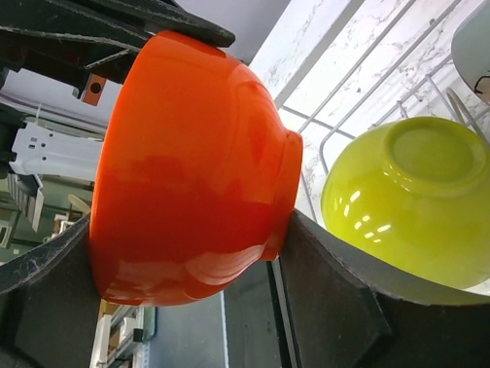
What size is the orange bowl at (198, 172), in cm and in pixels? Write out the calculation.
Real span ≈ 8.9 cm
Edges: (166, 304), (228, 55)
Span in pixels = √((228 - 166)² + (304 - 55)²) = 257 px
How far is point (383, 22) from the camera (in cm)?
41.0
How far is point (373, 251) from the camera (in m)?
0.22
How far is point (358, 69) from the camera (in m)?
0.43
